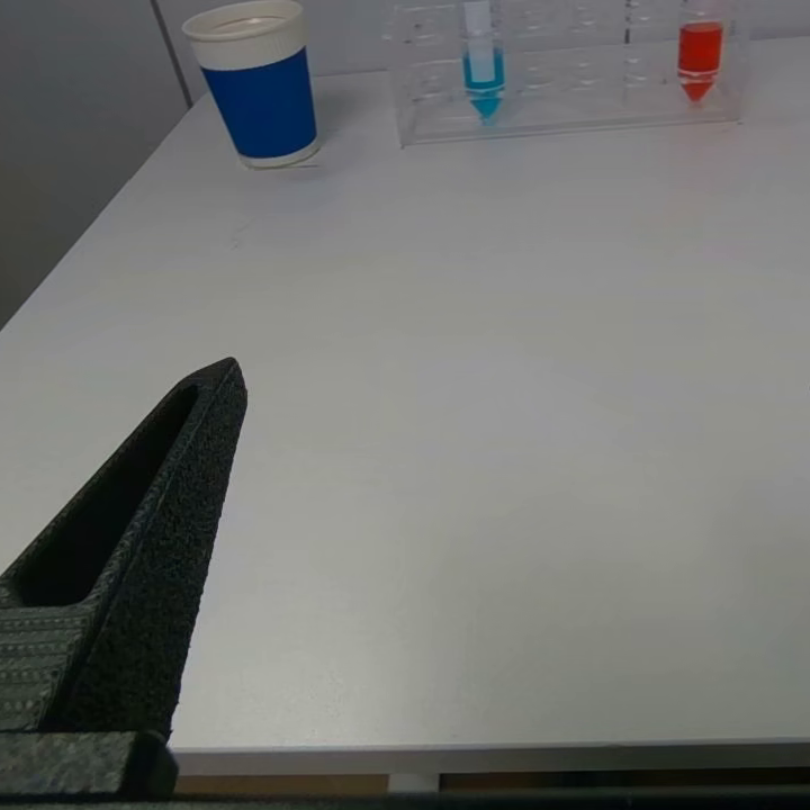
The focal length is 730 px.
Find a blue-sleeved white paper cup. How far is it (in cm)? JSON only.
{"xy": [254, 86], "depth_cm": 47.6}
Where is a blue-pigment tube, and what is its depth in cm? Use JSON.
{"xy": [484, 69], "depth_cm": 49.8}
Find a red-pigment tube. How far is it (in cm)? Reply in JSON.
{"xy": [700, 56], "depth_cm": 48.0}
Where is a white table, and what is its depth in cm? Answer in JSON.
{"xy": [501, 450], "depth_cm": 28.9}
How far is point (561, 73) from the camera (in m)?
0.51
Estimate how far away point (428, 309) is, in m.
0.37
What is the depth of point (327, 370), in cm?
33.8
